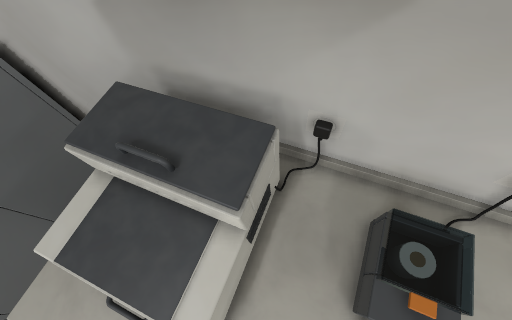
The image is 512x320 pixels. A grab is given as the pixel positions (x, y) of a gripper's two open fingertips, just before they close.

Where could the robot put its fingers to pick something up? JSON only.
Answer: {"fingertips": [[140, 166], [151, 150]]}

